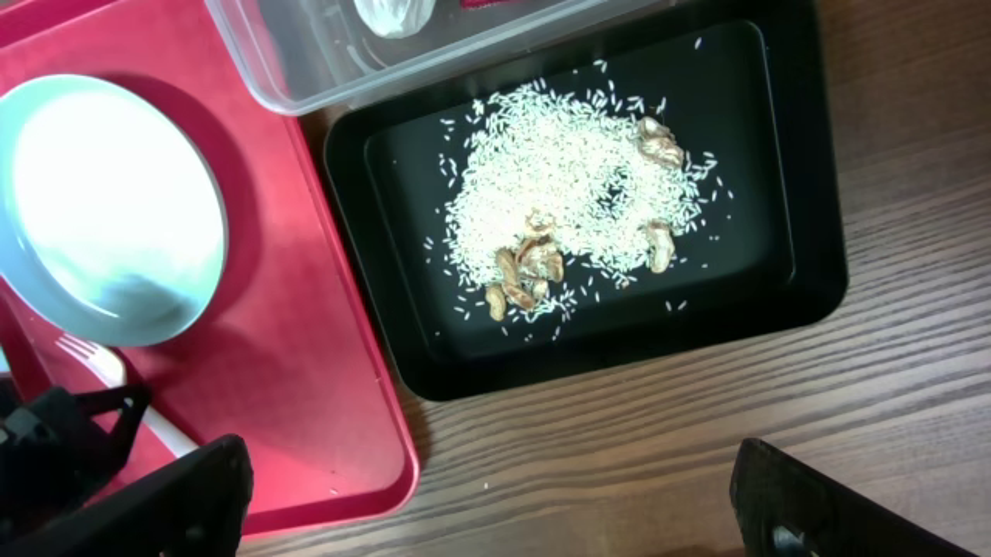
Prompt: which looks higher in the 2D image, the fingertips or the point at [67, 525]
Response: The fingertips are higher in the 2D image.

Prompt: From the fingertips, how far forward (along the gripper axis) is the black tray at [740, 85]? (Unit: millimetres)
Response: Approximately 240 mm.

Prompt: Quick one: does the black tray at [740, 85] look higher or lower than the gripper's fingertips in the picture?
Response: In the picture, the black tray at [740, 85] appears higher than the gripper's fingertips.

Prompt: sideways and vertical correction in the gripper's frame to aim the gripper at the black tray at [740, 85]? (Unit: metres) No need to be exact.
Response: It's 0.14 m right and 0.05 m up.

